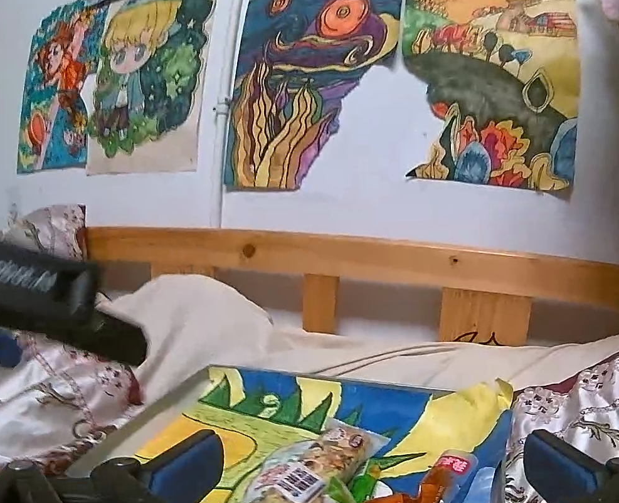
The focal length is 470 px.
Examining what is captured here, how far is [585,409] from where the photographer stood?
36.8 cm

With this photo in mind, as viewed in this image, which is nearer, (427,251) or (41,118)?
(427,251)

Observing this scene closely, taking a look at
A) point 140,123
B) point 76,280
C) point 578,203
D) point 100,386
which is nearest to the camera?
point 76,280

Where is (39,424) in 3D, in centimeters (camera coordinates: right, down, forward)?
(-29.2, 16.6, 41.1)

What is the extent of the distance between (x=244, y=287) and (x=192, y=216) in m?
0.173

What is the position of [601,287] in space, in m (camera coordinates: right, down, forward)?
(0.376, 0.036, 0.523)

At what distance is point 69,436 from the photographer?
438mm

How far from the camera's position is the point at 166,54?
76.6 cm

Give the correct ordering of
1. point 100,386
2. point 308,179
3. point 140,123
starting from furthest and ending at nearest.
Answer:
point 140,123
point 308,179
point 100,386

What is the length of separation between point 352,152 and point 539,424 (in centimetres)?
45.3

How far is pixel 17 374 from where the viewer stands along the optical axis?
0.476 meters

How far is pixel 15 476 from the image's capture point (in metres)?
0.072

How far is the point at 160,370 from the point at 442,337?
0.371 meters

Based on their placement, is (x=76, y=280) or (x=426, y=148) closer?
(x=76, y=280)

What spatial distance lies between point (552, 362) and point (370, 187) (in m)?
0.352

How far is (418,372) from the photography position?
0.504 meters

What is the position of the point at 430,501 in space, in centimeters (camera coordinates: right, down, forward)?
(8.0, 16.9, 27.9)

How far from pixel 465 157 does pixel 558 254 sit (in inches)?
7.52

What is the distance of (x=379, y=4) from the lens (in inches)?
25.59

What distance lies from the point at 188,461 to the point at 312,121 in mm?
640

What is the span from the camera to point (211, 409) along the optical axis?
51.4 centimetres

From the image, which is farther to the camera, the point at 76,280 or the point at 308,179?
the point at 308,179

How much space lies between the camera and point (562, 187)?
23.19 inches
